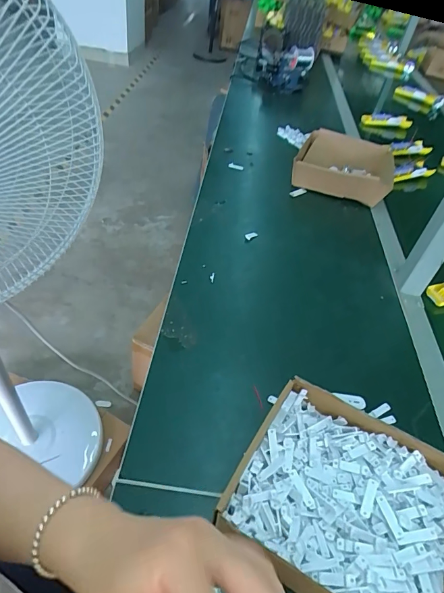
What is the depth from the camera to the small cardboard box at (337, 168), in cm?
96.6
